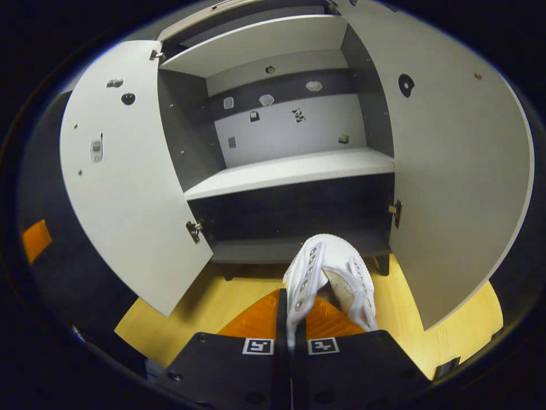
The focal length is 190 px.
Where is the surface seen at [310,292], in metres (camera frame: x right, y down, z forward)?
(0.024, 0.068, 0.110)

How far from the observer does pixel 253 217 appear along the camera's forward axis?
2.165 ft

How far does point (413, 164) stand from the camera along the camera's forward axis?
0.673ft

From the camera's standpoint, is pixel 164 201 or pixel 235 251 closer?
pixel 164 201

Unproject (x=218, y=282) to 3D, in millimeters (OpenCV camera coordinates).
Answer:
(-190, 293, 551)

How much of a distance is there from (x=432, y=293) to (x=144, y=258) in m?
0.483

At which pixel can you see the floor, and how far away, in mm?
[197,311], 436 mm

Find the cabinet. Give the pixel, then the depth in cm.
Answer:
(288, 171), 39.1 cm

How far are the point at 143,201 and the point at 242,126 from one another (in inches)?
16.98

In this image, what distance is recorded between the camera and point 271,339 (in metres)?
0.063

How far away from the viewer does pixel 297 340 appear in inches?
2.53

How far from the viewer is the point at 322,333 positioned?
0.222 ft

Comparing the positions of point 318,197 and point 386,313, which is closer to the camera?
point 386,313

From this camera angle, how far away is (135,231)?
26.6 cm

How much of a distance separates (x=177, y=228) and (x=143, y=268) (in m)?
0.139

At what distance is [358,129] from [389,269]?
498mm

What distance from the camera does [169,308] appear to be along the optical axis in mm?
287

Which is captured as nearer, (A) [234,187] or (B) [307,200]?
(A) [234,187]

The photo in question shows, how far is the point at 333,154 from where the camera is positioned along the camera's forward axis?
472 millimetres
